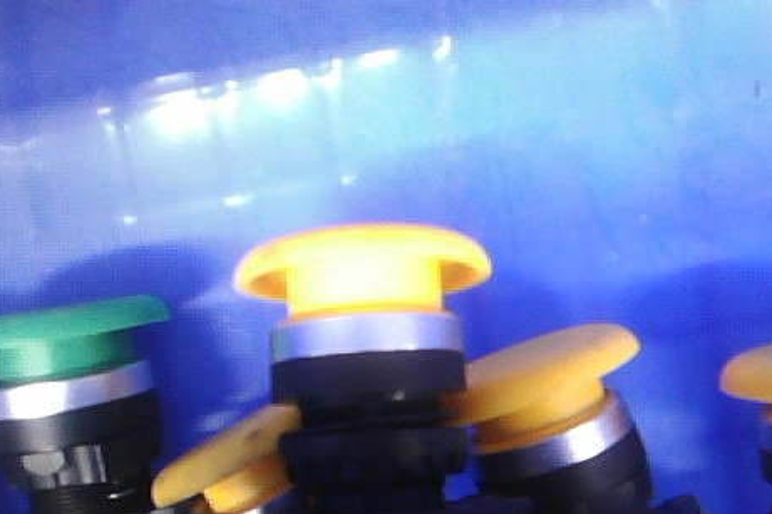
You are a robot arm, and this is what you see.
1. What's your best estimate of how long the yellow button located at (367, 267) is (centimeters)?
Approximately 3.7 centimetres.
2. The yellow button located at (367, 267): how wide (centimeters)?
The yellow button located at (367, 267): about 1.2 centimetres.
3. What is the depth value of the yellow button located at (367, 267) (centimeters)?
Close to 11.2 centimetres.
